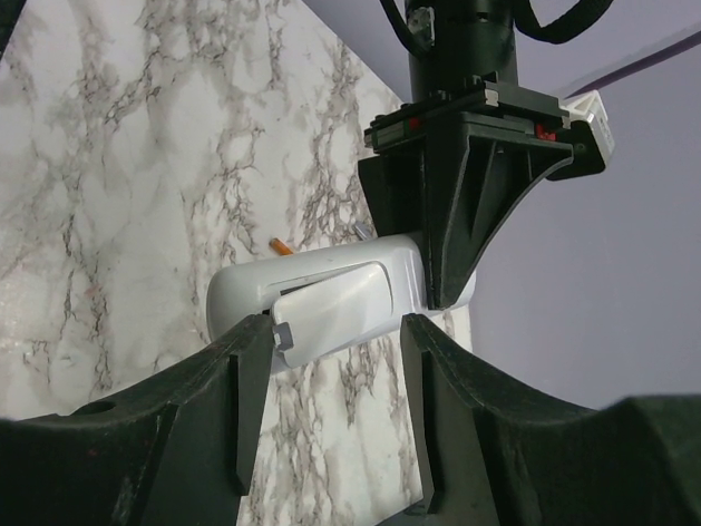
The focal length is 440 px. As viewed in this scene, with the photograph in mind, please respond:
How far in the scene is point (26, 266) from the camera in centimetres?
28.0

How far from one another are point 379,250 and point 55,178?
253 millimetres

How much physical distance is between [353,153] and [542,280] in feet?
1.27

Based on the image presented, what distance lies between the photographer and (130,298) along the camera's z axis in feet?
1.07

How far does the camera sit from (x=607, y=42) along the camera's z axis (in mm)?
718

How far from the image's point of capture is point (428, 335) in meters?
0.12

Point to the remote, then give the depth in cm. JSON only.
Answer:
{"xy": [318, 289], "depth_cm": 16.9}

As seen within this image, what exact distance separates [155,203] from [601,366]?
0.63m

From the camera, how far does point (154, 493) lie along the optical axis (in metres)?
0.06

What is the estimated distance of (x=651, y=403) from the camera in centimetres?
3.3

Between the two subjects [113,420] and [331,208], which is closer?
[113,420]

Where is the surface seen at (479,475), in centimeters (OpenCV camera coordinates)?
(1.8, 3.0, 6.1)

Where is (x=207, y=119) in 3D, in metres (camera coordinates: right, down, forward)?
(-0.138, -0.139, 0.424)

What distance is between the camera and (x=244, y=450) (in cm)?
11.1

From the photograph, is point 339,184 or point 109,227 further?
point 339,184

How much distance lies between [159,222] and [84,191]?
2.33 inches

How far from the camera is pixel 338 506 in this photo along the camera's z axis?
1.435ft

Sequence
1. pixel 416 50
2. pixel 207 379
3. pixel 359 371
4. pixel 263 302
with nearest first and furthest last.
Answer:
pixel 207 379, pixel 263 302, pixel 416 50, pixel 359 371
